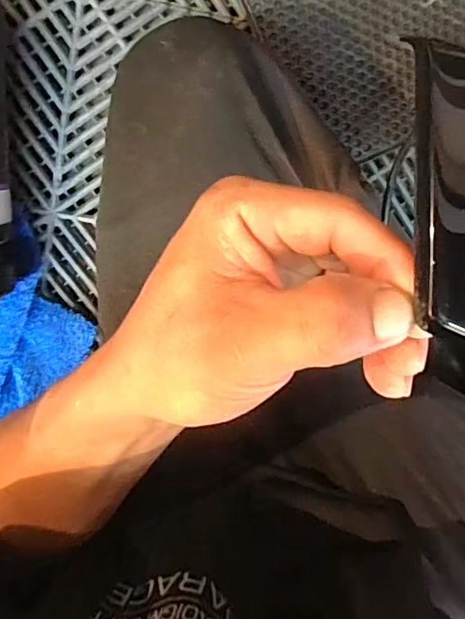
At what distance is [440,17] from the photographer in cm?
42.8

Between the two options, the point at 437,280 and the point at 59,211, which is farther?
the point at 59,211

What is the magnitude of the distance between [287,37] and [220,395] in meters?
0.38

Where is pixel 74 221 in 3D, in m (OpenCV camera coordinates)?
(-0.143, -0.086, 0.490)

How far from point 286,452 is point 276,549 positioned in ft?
0.19

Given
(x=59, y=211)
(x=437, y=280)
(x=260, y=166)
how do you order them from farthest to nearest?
(x=59, y=211), (x=260, y=166), (x=437, y=280)

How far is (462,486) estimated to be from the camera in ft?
1.35

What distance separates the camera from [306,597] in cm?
36.8

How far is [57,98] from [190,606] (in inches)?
15.40

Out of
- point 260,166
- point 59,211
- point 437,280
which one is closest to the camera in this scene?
point 437,280

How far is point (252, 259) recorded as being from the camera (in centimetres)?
17.3

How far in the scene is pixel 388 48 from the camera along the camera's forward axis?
437mm

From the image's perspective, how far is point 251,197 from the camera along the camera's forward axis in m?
0.17

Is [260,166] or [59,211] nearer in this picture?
[260,166]

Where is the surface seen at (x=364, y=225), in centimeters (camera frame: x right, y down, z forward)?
(4.2, -2.8, 16.3)

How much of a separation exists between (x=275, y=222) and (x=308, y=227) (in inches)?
0.43

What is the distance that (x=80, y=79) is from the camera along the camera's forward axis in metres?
0.45

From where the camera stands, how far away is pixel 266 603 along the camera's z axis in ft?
1.18

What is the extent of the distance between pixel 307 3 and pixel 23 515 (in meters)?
0.42

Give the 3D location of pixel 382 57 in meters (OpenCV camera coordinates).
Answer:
(0.135, -0.227, 0.439)

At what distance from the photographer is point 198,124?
33.1 centimetres

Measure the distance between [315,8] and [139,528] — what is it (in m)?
0.41
